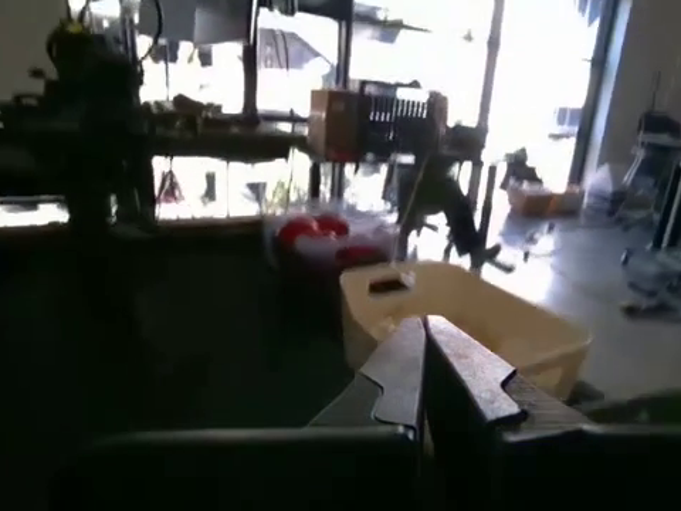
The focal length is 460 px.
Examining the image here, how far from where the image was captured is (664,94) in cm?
425.9

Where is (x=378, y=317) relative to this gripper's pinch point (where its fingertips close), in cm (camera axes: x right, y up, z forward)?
(1.7, -4.3, 35.4)

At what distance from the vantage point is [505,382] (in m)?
0.07

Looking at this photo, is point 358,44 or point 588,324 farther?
point 358,44

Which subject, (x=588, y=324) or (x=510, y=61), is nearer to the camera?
(x=588, y=324)

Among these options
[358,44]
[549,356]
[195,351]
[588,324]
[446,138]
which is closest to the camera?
[549,356]

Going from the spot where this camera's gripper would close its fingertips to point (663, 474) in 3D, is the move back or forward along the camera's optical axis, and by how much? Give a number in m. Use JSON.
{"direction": "back", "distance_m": 0.075}

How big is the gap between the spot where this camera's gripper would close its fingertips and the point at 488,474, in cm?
5.0

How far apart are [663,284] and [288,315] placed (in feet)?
11.29

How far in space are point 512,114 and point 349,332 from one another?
4759mm

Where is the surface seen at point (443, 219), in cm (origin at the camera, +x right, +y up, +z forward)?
(77.7, 27.2, 339.5)

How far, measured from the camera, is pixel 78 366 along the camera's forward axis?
0.42 metres

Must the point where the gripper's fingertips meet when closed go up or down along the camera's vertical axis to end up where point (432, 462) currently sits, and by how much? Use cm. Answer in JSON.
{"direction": "down", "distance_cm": 12.6}

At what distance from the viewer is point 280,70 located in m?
3.56

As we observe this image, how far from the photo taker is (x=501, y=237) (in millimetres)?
3909

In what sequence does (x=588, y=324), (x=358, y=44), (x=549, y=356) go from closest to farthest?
(x=549, y=356), (x=588, y=324), (x=358, y=44)

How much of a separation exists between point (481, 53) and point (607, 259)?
7.349 ft

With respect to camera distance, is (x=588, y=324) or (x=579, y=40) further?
(x=579, y=40)

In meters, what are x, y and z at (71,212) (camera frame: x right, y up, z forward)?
(-0.367, 0.060, 0.665)

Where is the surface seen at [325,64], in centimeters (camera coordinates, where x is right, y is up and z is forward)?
(-11.2, 153.4, 370.9)

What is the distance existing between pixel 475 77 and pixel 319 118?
8.083 ft

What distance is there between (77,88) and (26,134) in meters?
0.09

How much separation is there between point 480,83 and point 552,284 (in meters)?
2.31

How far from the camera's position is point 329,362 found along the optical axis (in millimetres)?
440

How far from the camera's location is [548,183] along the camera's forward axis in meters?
4.94

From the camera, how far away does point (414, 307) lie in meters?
0.48

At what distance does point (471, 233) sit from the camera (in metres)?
3.27
